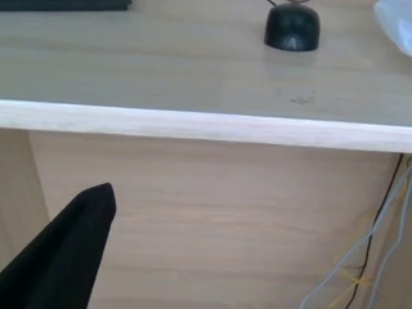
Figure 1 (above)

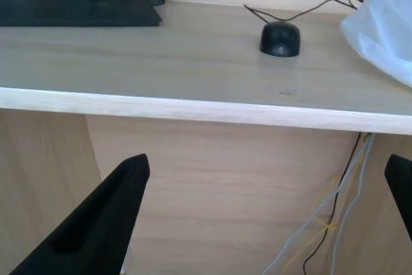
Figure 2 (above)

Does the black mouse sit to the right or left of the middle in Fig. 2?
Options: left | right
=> right
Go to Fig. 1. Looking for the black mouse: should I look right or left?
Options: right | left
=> right
